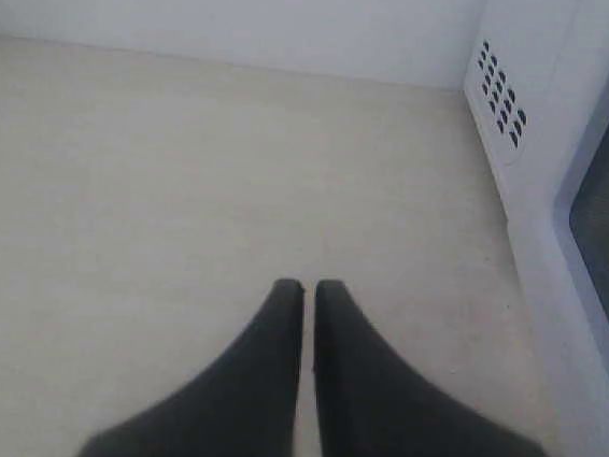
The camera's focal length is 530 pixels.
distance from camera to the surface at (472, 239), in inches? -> Somewhere near 16.9 in.
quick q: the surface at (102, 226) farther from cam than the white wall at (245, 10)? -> no
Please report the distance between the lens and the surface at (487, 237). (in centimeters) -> Close to 43.3 cm.
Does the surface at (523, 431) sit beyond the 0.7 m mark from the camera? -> no
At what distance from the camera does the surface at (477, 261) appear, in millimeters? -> Roughly 407 mm.
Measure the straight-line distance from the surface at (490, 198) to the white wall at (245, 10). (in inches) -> Estimated: 14.1 in.
